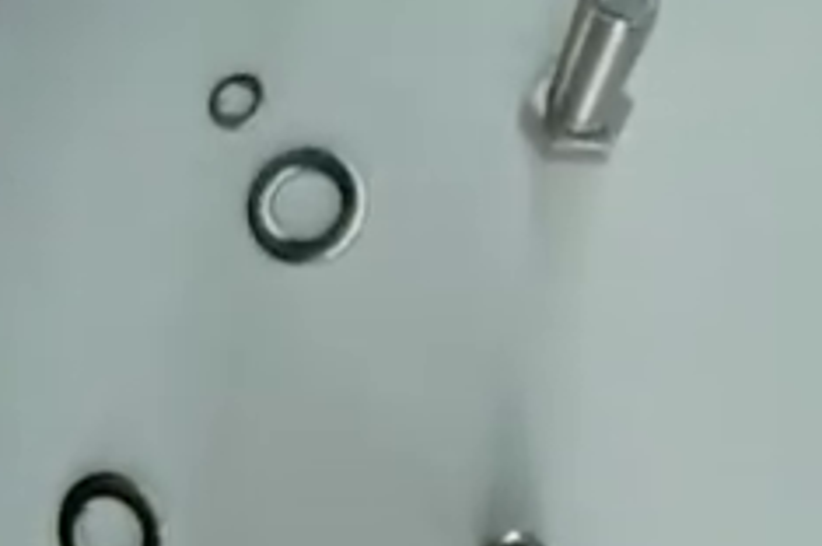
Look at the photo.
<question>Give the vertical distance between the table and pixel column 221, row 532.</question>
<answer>It's 0.0 cm up.</answer>
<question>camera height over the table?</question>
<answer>It's 20.6 cm up.</answer>
